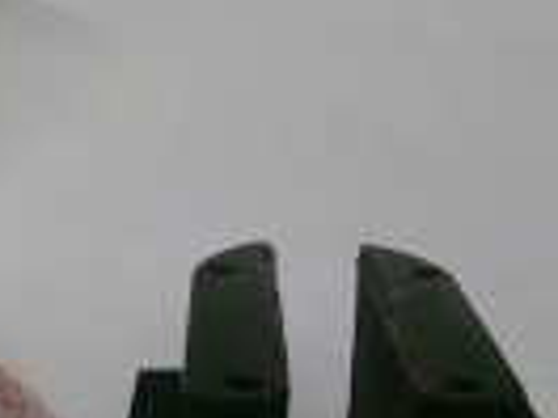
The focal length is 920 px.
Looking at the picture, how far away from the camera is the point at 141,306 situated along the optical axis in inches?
5.80

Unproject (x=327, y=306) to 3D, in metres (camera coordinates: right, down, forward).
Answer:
(0.008, 0.016, 0.150)

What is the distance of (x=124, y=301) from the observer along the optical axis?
5.81 inches

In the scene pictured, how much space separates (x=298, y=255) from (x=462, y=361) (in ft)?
0.272

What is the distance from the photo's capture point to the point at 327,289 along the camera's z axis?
0.501ft

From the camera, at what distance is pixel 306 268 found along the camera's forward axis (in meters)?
0.156

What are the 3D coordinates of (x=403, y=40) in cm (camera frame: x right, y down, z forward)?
(2.7, -3.7, 20.7)

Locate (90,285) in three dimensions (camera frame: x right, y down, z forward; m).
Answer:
(-0.031, 0.013, 0.149)

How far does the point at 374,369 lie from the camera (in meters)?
0.086

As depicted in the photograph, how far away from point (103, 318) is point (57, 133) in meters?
0.047

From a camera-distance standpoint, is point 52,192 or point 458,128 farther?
point 458,128

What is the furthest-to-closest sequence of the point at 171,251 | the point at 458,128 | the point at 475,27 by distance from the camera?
the point at 475,27, the point at 458,128, the point at 171,251

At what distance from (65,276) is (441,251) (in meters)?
0.065

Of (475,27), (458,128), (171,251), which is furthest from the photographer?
(475,27)

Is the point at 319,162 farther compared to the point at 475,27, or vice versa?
the point at 475,27

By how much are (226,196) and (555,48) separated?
8.8cm

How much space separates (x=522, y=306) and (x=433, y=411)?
0.288 ft

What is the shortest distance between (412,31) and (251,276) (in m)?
0.128

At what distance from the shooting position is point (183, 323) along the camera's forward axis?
0.476ft

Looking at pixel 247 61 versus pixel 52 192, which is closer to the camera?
pixel 52 192

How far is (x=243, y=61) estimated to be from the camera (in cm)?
19.8

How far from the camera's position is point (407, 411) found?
0.074m

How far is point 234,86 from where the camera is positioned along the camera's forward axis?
0.191 metres
